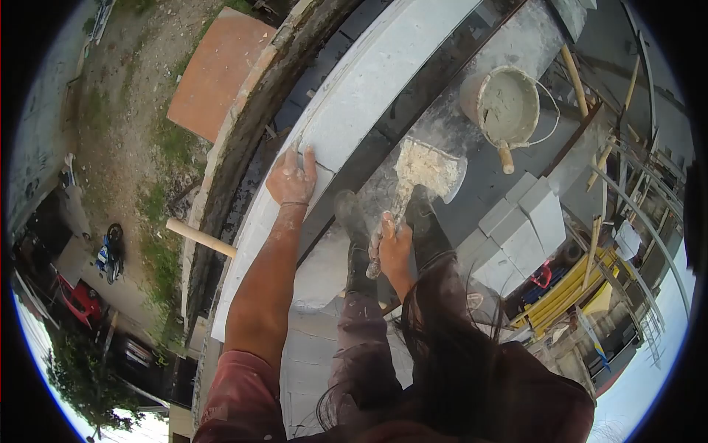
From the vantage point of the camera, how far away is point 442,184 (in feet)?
1.163

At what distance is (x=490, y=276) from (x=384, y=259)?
3.111ft

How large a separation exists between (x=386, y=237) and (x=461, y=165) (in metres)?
0.189

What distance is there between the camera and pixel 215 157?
1.545 m

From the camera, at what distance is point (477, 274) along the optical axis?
3.368ft

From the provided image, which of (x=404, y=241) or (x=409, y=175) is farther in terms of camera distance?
(x=404, y=241)

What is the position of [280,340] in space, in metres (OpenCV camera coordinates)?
(-0.105, 0.168, 0.270)

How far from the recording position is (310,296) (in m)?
1.233

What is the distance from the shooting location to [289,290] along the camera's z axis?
341mm

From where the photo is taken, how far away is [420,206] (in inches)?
30.13

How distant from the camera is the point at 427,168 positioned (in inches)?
14.21

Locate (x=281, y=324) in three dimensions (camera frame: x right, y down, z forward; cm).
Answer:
(-10.7, 15.1, 28.8)

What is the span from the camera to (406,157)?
14.84 inches

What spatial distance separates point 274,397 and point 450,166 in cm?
40.7

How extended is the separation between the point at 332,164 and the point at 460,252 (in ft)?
3.158

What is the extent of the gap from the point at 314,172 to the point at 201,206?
6.447ft

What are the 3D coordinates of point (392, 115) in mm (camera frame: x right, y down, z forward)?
(433, -1221, 2469)

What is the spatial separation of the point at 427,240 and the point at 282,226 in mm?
461

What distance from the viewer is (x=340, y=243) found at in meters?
1.026
